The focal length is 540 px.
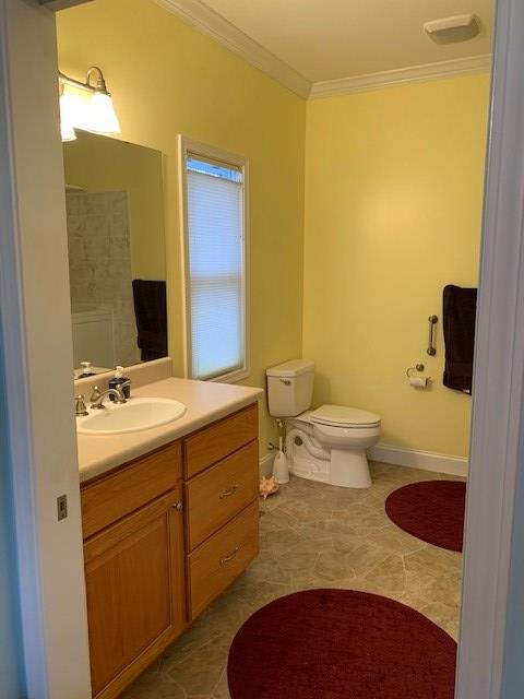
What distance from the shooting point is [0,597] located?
4.17 feet

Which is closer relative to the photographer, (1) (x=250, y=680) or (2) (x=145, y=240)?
(1) (x=250, y=680)

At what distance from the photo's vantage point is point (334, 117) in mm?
3717

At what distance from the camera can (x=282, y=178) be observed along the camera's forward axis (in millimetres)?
3561

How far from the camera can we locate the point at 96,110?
6.51 ft

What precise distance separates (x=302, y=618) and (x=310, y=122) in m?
3.14

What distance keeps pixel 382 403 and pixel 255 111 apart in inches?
83.0

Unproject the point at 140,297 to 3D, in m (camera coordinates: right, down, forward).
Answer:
(-0.55, -0.23, 2.42)

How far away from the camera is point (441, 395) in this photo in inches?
143

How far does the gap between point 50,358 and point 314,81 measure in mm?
3132

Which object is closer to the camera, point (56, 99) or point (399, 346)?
point (56, 99)

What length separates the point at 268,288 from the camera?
11.5ft

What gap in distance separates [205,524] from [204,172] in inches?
68.5

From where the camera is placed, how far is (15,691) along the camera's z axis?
132cm

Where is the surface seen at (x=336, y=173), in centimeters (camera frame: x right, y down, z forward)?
(52, -123, 377)

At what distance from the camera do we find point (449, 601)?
230 centimetres

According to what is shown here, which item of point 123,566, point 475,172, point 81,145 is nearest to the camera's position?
point 123,566

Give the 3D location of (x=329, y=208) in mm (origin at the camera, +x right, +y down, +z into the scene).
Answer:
(477, -1005, 3838)

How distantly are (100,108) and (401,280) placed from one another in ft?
7.62

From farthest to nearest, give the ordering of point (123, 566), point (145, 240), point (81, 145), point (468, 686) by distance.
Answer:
point (145, 240) > point (81, 145) > point (123, 566) > point (468, 686)

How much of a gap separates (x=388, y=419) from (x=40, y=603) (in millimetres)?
2951

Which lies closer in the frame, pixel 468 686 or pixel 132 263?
pixel 468 686

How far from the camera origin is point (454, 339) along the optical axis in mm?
3445
